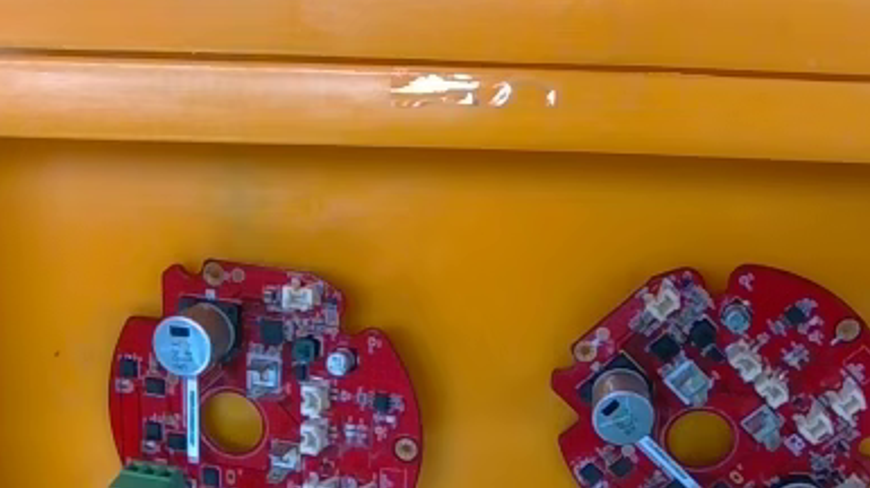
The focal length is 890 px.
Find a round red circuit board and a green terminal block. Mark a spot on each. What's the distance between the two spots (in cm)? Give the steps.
Round red circuit board: at (326, 448), depth ≈ 24.5 cm
Green terminal block: at (138, 484), depth ≈ 24.6 cm
Gap across the image ≈ 5.4 cm
Depth gap = 24.6 − 24.5 = 0.1 cm
Distance = √(gap across the image² + depth gap²) = √(5.4² + 0.1²) = 5.4 cm
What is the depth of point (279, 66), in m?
0.16
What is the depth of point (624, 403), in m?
0.23
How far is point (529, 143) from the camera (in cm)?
16.9
